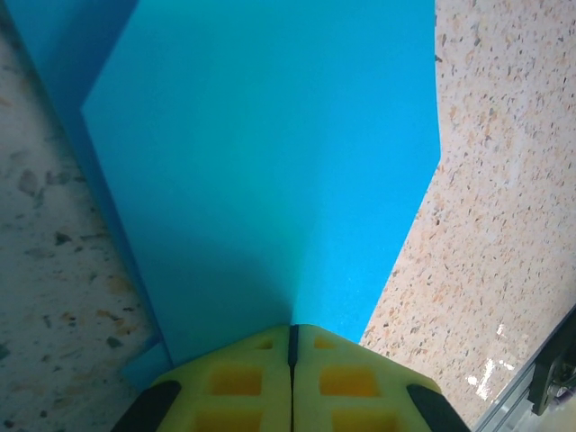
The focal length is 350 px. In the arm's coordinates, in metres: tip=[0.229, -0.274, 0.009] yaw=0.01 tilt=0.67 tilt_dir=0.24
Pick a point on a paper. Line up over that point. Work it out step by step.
Paper: at (270, 162)
Spot straight below the gripper: (290, 342)
Error right in the image: about -0.006 m
Error up in the image: about 0.049 m
Image right, in the arm's axes = (cos(yaw), sin(yaw)) = (cos(0.01), sin(0.01)) = (1.000, 0.010)
Image up, in the arm's axes = (-sin(yaw), cos(yaw)) = (-0.010, 1.000)
Move = error right * image right + error up * image up = -0.006 * (1.000, 0.010) + 0.049 * (-0.010, 1.000) = (-0.006, 0.049) m
New position = tip + move = (0.229, -0.274) + (-0.006, 0.049) = (0.223, -0.225) m
Length of the move = sqrt((-0.006)^2 + 0.049^2) = 0.049 m
Lined up before the move (within 0.02 m)? 0.049 >= 0.02, so no
